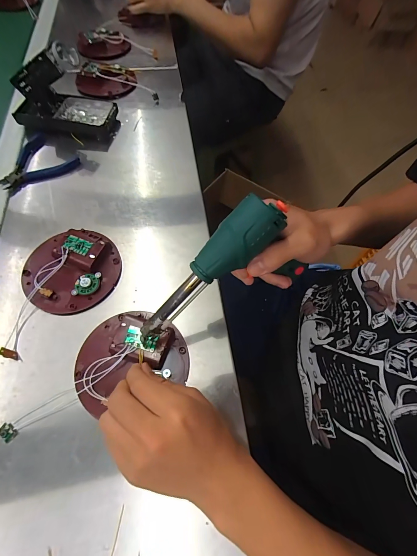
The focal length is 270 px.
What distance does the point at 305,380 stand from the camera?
0.370 metres

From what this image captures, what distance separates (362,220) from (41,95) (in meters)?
0.561

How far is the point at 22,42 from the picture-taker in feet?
2.986

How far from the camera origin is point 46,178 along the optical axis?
1.468 feet

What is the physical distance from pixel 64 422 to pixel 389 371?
0.312m

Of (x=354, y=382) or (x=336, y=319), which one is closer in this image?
(x=354, y=382)

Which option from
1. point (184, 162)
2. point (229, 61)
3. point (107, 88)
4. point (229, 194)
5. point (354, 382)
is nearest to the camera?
point (354, 382)

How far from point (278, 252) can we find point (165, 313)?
12.2cm

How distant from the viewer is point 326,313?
1.207 ft

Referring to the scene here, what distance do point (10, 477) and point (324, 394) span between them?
33.8cm

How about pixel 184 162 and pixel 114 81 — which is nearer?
pixel 184 162

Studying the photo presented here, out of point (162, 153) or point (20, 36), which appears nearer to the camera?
point (162, 153)

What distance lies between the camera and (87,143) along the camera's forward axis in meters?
0.499

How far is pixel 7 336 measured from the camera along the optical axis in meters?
0.317

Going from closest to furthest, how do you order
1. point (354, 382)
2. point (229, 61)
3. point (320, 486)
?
point (354, 382) < point (320, 486) < point (229, 61)

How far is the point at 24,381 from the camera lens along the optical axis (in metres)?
0.294

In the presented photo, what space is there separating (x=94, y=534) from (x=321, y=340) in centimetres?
29.3

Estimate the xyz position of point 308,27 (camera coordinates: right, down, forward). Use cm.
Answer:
(27.9, -70.0, 74.7)

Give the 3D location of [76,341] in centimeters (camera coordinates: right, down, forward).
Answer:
(-15.6, 7.5, 31.7)

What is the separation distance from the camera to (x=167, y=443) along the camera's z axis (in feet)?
0.657

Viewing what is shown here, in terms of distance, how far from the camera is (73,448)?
271 mm

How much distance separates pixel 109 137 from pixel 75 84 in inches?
8.17

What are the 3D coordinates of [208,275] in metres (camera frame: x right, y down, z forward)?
(0.000, -0.002, 0.240)
